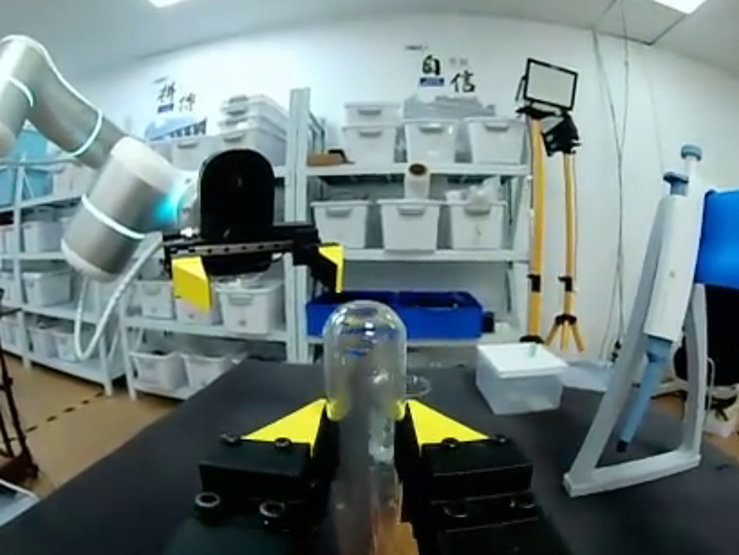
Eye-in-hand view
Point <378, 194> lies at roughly 7.3 feet from the camera.
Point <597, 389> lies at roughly 1.5 feet from the camera.
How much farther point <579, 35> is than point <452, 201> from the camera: 1.1 feet.
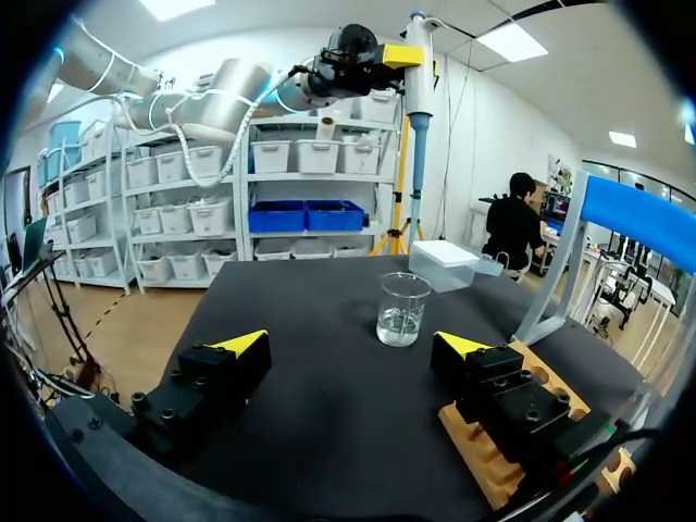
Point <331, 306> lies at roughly 1.2 feet from the camera.
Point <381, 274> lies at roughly 1.6 feet from the camera.
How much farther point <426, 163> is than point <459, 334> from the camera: 6.3 feet.
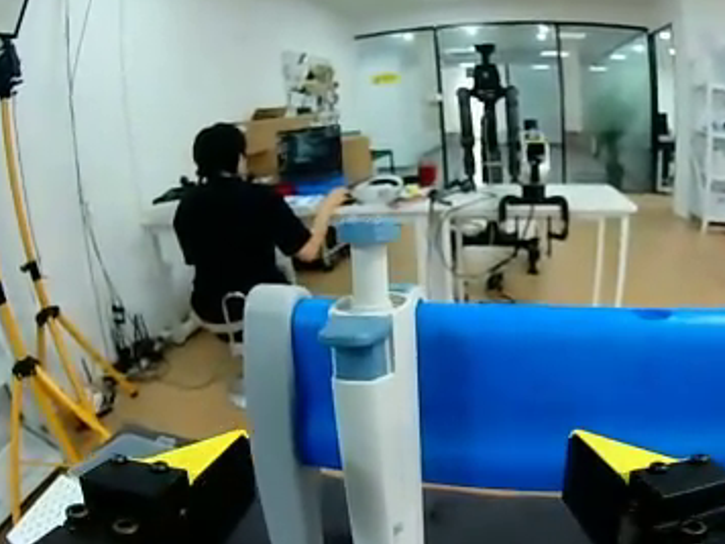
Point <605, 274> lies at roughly 8.6 feet from the camera.
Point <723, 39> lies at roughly 9.0 feet from the camera.
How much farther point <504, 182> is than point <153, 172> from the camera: 1.5 feet.
